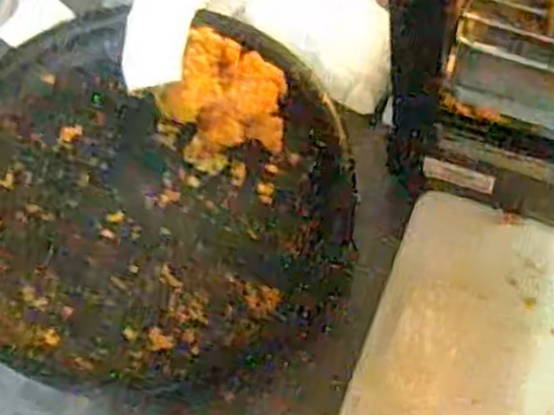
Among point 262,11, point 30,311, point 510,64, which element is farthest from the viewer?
point 262,11

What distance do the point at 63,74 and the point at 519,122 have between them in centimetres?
40.7

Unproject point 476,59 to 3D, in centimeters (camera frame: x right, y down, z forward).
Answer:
(15.7, -11.7, 65.0)

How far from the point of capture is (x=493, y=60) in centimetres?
64.8

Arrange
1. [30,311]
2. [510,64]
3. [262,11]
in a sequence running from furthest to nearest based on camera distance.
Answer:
[262,11], [30,311], [510,64]

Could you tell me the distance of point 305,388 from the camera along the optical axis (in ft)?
2.259

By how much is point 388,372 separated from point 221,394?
0.140 metres

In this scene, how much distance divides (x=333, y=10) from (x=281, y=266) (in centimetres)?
27.1

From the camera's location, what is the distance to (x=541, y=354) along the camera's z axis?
670 millimetres

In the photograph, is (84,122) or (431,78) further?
(84,122)

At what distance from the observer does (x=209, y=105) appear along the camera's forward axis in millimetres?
753

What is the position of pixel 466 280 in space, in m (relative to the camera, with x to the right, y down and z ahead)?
(0.162, 0.062, 0.701)

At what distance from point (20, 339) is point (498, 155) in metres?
0.424

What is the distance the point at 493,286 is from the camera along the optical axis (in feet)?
2.289

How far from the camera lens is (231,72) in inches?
29.64

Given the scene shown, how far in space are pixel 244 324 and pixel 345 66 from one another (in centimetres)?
28.8

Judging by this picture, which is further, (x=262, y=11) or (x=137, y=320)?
(x=262, y=11)

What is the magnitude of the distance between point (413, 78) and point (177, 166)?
22.4 centimetres

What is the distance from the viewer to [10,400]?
0.701 meters

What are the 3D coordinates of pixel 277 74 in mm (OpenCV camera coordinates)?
(2, -115, 747)

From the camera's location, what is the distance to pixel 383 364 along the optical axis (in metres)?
0.665

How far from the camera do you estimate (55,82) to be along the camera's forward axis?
795mm

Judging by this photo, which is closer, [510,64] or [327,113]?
[510,64]
